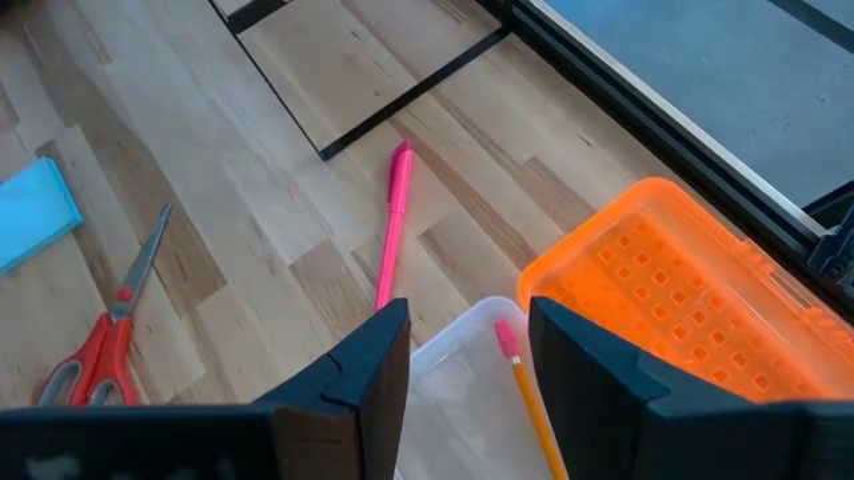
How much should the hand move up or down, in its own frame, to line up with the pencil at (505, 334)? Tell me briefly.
About 10.6 cm down.

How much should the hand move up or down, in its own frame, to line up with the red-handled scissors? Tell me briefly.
About 13.9 cm down.

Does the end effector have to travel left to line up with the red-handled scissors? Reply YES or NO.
YES.

